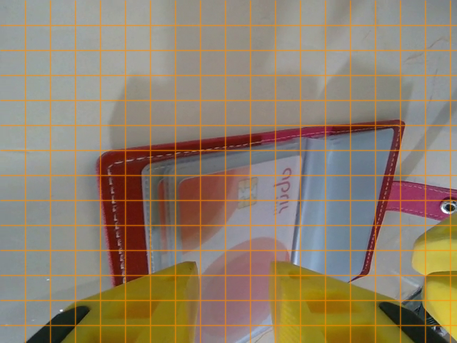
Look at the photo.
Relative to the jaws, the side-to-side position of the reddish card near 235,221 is 1 millimetre to the right.
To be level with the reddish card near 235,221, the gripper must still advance 18 millimetres.
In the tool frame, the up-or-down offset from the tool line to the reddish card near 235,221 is 9 millimetres up.
